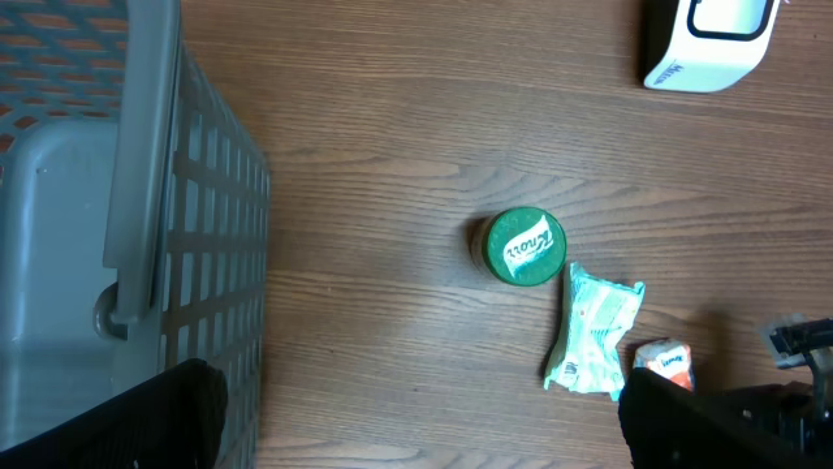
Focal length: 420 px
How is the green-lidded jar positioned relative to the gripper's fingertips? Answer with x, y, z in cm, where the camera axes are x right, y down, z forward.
(8.1, -2.8, 24.0)

